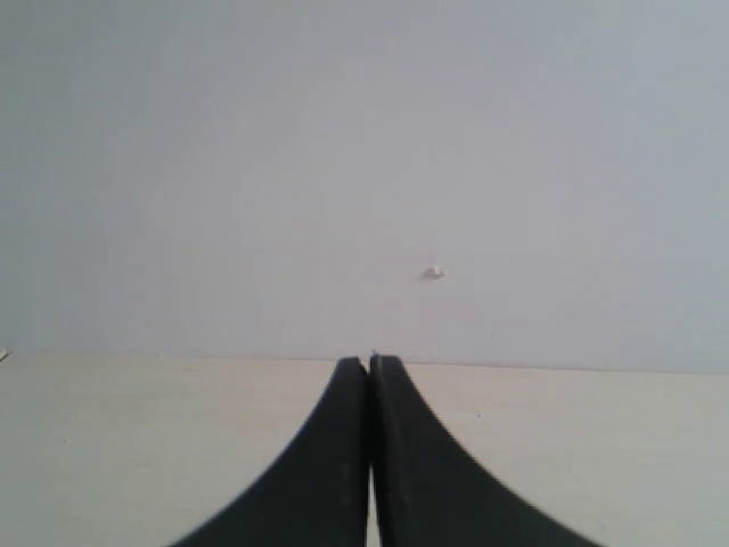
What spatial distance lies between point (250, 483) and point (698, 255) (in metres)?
0.564

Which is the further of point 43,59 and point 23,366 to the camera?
point 23,366

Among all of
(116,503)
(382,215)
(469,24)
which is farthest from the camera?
(382,215)

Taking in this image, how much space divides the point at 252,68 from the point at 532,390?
490 millimetres

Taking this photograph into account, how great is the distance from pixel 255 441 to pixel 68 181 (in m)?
0.348

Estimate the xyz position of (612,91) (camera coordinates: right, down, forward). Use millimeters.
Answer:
(265, -165, 598)

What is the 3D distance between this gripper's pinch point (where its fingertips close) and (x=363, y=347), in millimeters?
598

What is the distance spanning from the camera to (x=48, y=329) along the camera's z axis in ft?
2.263

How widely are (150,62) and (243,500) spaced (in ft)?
1.933

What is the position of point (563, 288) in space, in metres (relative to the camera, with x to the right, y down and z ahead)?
(0.245, 0.049, 0.685)

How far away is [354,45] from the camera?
0.574m

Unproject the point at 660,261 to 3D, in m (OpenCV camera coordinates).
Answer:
(0.355, 0.016, 0.674)

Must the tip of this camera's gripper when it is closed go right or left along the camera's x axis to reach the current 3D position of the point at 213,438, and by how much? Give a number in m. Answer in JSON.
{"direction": "left", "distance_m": 0.148}

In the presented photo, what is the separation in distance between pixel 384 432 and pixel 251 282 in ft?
1.972

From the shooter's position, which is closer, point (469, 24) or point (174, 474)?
point (174, 474)

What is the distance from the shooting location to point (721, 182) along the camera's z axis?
639mm

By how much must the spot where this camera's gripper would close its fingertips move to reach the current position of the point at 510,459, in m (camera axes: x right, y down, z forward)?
(0.142, 0.172, 0.425)

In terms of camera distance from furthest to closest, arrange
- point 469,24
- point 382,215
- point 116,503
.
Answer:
point 382,215, point 469,24, point 116,503

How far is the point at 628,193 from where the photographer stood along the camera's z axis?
2.102ft

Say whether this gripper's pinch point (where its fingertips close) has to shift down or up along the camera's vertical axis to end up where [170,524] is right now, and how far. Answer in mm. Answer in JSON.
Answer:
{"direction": "down", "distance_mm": 183}

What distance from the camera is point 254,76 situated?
1.917 feet

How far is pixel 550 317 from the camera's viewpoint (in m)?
0.699

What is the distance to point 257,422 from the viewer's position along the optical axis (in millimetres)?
585

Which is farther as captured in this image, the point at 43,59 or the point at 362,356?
the point at 362,356

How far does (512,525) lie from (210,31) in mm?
588

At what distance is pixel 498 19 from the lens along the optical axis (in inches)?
22.37

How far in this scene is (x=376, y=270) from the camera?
670 mm
